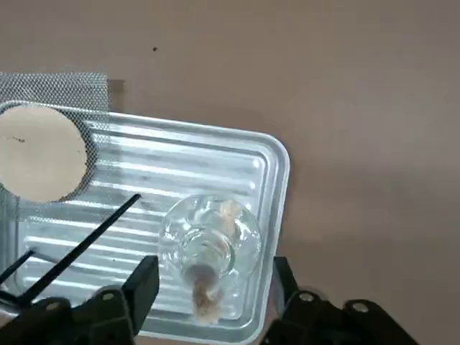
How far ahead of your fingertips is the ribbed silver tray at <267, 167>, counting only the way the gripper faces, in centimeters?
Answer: 9.5 centimeters
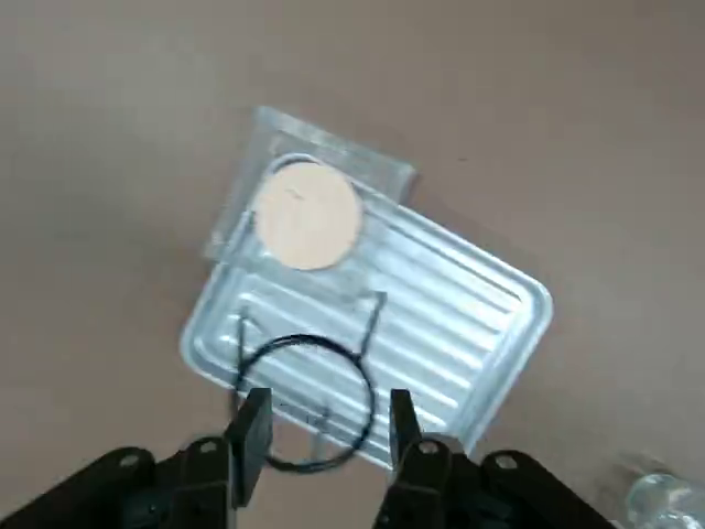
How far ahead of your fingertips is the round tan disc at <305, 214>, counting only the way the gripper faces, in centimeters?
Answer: 18.9 centimeters
